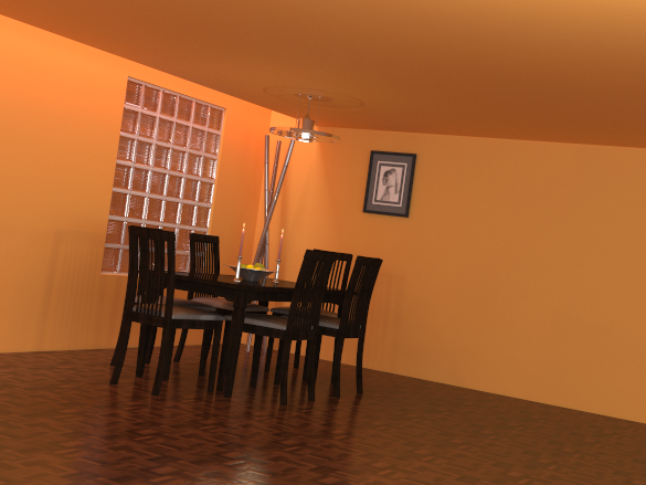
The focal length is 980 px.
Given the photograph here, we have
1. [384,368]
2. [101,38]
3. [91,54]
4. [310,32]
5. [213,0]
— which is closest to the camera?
[213,0]

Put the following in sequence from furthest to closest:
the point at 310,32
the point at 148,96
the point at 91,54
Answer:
the point at 148,96 > the point at 91,54 > the point at 310,32

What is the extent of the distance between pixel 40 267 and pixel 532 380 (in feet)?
10.5

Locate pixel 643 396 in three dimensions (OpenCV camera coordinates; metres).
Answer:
(2.00, 0.96, 6.10)

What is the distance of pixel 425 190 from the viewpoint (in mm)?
6901

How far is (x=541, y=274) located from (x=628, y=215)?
0.68 metres

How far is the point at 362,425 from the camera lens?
4696 millimetres

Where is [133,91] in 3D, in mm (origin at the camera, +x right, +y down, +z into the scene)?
(-1199, -956, 6192)

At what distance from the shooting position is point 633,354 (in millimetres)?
6143

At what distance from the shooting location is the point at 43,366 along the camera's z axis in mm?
5212

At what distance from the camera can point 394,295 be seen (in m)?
6.96

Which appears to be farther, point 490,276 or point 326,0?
point 490,276

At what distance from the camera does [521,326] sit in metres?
6.50

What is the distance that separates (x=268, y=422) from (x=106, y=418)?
2.49ft

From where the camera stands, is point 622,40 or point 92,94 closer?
point 622,40

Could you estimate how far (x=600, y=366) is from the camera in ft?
20.5

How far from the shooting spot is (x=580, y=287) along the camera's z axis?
633 centimetres

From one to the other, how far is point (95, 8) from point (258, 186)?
3394mm

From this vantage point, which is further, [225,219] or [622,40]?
[225,219]

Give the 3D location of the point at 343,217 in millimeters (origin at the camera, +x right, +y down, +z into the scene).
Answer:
(155, -187, 7203)

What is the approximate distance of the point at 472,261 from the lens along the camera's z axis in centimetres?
670

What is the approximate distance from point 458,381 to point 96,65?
315 centimetres

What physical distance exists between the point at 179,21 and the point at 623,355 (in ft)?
11.7
